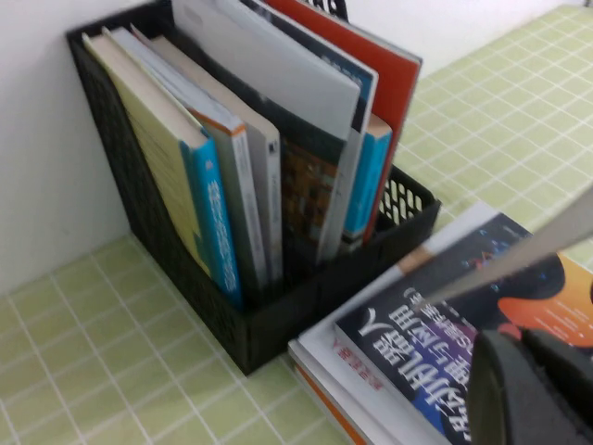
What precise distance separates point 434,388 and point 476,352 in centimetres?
39.8

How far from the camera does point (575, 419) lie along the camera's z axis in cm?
8.0

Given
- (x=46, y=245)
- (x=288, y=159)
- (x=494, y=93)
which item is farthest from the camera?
(x=494, y=93)

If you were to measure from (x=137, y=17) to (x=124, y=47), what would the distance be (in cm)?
8.4

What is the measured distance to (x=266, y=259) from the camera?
0.544 m

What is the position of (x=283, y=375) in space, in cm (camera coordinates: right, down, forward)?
(-1.5, 14.7, 56.3)

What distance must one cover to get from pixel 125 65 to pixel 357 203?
0.219 metres

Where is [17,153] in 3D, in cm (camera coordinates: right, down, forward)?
(-26.3, -7.0, 53.3)

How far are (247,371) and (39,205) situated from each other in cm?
27.3

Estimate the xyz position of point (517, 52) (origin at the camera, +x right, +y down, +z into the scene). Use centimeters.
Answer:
(37.2, -29.8, 96.5)

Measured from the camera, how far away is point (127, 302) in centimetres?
62.0

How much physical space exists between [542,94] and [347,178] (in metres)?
0.560

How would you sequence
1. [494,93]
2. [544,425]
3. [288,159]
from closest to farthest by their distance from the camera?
[544,425] < [288,159] < [494,93]

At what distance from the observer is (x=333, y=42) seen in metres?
0.450

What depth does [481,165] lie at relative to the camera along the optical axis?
2.550ft

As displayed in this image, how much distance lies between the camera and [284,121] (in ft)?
1.510

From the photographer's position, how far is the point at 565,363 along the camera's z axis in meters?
0.097

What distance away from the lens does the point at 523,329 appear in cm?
52.7

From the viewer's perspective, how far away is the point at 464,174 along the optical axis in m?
0.764

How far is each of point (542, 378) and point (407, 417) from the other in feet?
1.371

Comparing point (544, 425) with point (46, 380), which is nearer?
point (544, 425)

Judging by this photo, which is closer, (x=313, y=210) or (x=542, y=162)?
(x=313, y=210)

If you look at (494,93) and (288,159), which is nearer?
(288,159)
